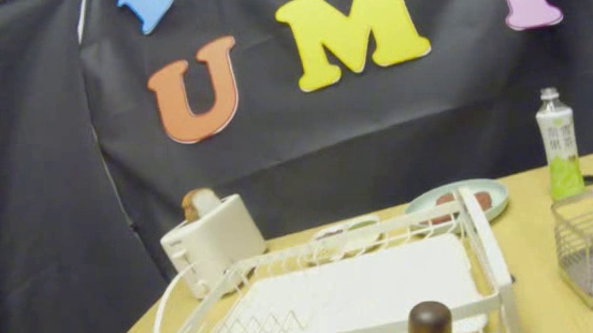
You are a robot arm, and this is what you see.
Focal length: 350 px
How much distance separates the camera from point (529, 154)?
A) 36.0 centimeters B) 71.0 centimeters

B)

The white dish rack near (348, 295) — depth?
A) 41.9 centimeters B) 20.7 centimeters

A)

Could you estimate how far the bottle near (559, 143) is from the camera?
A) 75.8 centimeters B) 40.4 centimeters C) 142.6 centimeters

B)

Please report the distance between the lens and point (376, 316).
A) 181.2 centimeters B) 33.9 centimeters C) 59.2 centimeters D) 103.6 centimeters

B)

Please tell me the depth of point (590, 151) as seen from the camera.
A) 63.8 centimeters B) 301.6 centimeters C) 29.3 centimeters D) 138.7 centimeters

A)

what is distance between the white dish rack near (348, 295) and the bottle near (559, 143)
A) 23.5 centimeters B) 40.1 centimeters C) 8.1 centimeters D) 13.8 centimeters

B)

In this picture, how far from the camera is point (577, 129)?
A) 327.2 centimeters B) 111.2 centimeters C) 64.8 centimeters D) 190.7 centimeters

C)

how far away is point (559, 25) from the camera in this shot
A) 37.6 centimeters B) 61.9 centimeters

B)

